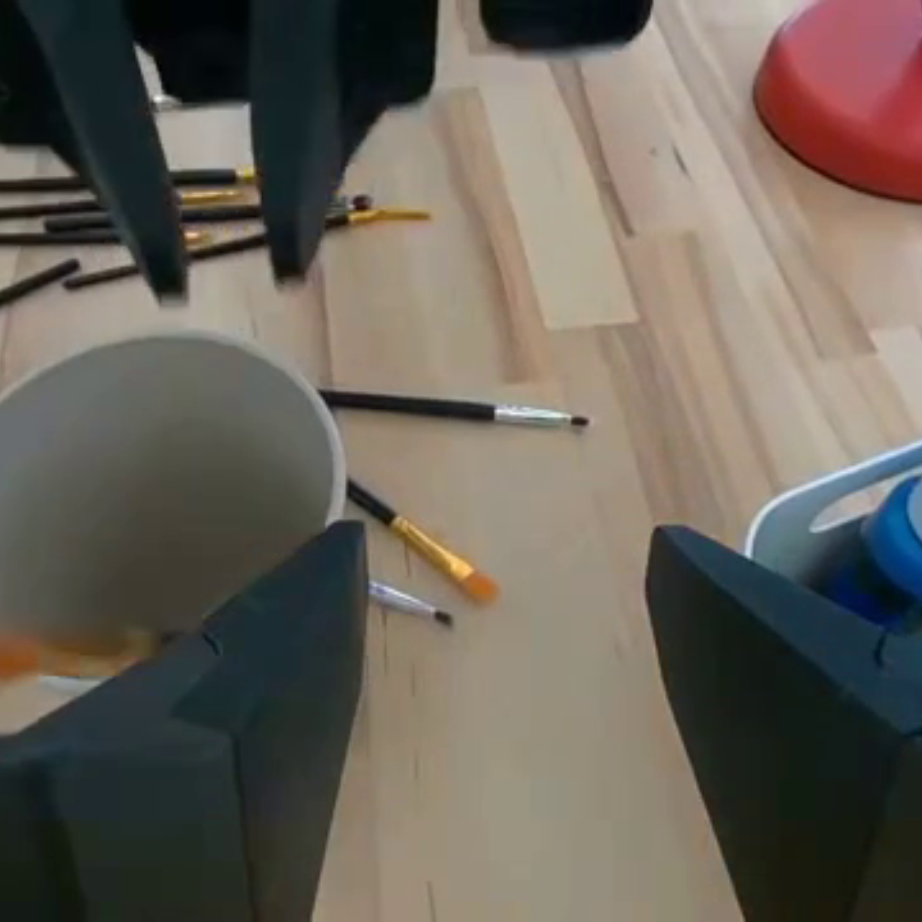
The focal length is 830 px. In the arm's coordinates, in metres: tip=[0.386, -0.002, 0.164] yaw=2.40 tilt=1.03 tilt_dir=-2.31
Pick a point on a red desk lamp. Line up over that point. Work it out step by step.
Red desk lamp: at (910, 90)
Spot straight below the gripper: (481, 889)
Offset right in the picture ≈ 0.219 m
Offset up in the picture ≈ 0.340 m
Picture right, in the arm's axes = (cos(yaw), sin(yaw)) = (cos(2.40), sin(2.40)) = (-0.737, 0.675)
Picture up, in the arm's axes = (-sin(yaw), cos(yaw)) = (-0.675, -0.737)
Move = offset right × picture right + offset up × picture up = 0.219 × (-0.737, 0.675) + 0.340 × (-0.675, -0.737) = (-0.391, -0.103) m
Target = tip + move = (0.386, -0.002) + (-0.391, -0.103) = (-0.005, -0.105) m
Length of the move = √((-0.391)² + (-0.103)²) = 0.404 m
Lined up before moving (within 0.02 m)? 0.404 ≥ 0.02, so no
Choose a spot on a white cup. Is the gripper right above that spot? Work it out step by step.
White cup: at (144, 487)
Spot straight below the gripper: (481, 889)
Offset right in the picture ≈ -0.089 m
Offset up in the picture ≈ 0.077 m
Picture right, in the arm's axes = (cos(yaw), sin(yaw)) = (cos(2.40), sin(2.40)) = (-0.737, 0.675)
Picture up, in the arm's axes = (-sin(yaw), cos(yaw)) = (-0.675, -0.737)
Move = offset right × picture right + offset up × picture up = -0.089 × (-0.737, 0.675) + 0.077 × (-0.675, -0.737) = (0.014, -0.117) m
Target = tip + move = (0.386, -0.002) + (0.014, -0.117) = (0.400, -0.119) m
Length of the move = √(0.014² + (-0.117)²) = 0.118 m
Lined up (within 0.02 m)? 0.118 ≥ 0.02, so no
